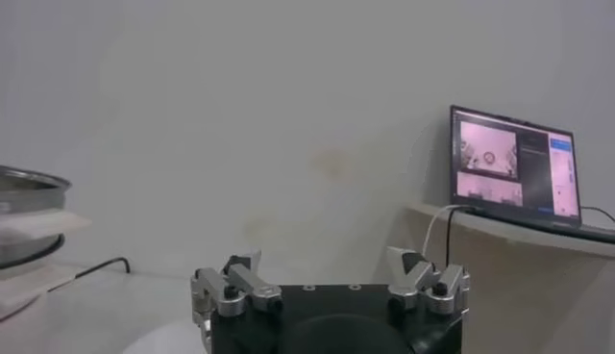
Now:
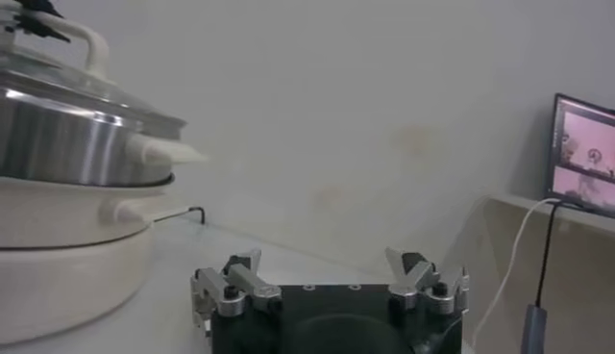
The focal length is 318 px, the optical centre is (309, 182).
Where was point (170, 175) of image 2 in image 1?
[58, 239]
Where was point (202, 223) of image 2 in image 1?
[127, 272]
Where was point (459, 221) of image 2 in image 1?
[384, 232]
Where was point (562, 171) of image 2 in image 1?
[464, 176]
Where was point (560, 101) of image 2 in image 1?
[455, 112]
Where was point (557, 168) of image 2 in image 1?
[459, 174]
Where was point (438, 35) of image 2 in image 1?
[340, 61]
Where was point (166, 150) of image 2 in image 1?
[29, 227]
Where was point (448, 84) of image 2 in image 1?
[355, 106]
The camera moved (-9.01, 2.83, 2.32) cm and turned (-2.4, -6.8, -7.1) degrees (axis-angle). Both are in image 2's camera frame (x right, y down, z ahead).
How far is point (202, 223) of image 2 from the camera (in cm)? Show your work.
Same point in image 1: (127, 272)
Lens distortion: small
Corrected for the turn = (127, 272) rotated by (2.4, 6.8, 7.1) degrees = (167, 234)
Disparity in x = 167 − 202 = -35 px
Pixels from centre = 167 − 309 = -142 px
Depth = (focal length × move right − pixels from centre × move ahead) / disparity = (318 × (-9.01) − (-142) × 2.32) / (-35) = (-2865.18 − (-329.44)) / (-35) = -2535.74 / (-35) = 72.4 cm
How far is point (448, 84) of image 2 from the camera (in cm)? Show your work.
Same point in image 1: (355, 106)
Lens distortion: small
Corrected for the turn = (355, 106) rotated by (2.4, 6.8, 7.1) degrees = (405, 98)
Disparity in x = 405 − 448 = -43 px
Pixels from centre = 405 − 309 = 96 px
Depth = (focal length × move right − pixels from centre × move ahead) / disparity = (318 × (-9.01) − 96 × 2.32) / (-43) = (-2865.18 − 222.72) / (-43) = -3087.9 / (-43) = 71.8 cm
